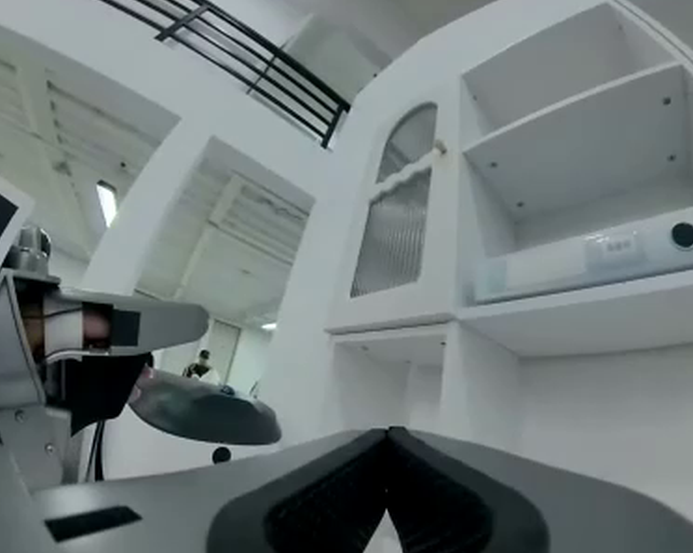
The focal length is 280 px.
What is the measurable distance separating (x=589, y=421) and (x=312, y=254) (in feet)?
4.55

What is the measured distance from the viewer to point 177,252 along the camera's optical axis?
143.44 inches

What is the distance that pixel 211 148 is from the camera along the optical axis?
165.1 centimetres

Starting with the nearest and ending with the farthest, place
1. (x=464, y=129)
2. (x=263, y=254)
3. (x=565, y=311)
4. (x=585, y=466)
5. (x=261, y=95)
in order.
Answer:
1. (x=565, y=311)
2. (x=585, y=466)
3. (x=464, y=129)
4. (x=261, y=95)
5. (x=263, y=254)

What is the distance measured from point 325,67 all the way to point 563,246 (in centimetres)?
449.1

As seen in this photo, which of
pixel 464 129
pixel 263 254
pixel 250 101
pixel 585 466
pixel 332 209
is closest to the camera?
pixel 585 466

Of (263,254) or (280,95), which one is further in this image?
(263,254)

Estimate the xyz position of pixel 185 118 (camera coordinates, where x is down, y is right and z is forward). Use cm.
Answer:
(-92.3, -96.3, 147.4)

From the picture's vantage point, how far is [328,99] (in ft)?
8.24

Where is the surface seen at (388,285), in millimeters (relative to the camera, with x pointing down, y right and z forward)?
(15, 68, 456)

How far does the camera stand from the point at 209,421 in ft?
2.17

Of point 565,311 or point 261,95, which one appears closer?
point 565,311

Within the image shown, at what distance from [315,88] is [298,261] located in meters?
1.86

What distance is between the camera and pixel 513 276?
288 millimetres

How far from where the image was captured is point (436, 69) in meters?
1.33

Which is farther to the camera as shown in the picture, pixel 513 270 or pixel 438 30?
pixel 438 30

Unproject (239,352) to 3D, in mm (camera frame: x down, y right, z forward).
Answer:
(1834, -2648, 6688)

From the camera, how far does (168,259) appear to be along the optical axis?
3.93m

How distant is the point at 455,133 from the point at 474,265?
275mm

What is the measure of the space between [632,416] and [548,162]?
44.7 cm

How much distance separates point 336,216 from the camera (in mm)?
1462

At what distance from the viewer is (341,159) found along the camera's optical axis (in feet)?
6.06

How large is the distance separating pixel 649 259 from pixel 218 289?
525.1 cm
